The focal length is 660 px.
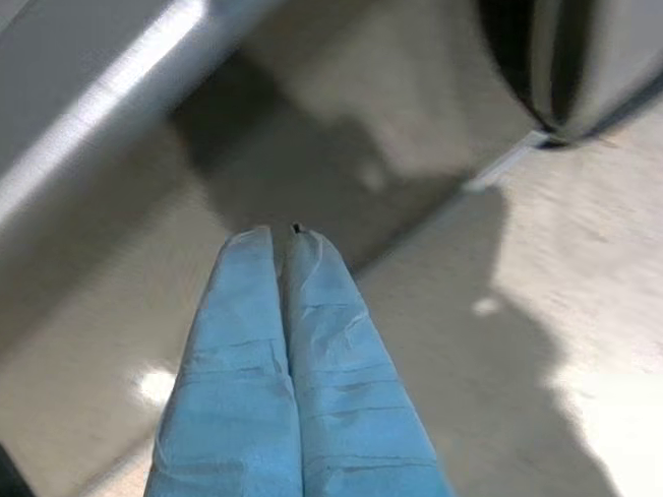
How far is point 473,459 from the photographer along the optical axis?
0.35m

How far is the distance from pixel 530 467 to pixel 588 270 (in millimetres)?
103

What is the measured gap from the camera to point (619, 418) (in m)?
0.34

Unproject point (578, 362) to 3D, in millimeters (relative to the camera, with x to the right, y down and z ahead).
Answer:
(120, 57, 350)

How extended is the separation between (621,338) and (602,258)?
40mm

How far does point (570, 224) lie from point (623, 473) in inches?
4.88

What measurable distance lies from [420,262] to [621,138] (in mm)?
114

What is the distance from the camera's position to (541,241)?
14.24 inches

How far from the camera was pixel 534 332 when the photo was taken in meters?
0.36

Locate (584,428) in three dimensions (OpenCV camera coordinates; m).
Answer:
(0.122, 0.089, 0.346)

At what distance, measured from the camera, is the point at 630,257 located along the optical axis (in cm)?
35.1

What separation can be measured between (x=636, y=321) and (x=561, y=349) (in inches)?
1.39

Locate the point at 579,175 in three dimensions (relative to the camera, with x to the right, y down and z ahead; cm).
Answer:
(12.2, -3.6, 36.2)

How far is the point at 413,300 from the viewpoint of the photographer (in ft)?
1.22

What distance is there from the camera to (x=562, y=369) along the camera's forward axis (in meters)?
0.35

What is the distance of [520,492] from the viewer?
13.72 inches

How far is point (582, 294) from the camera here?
35.4cm
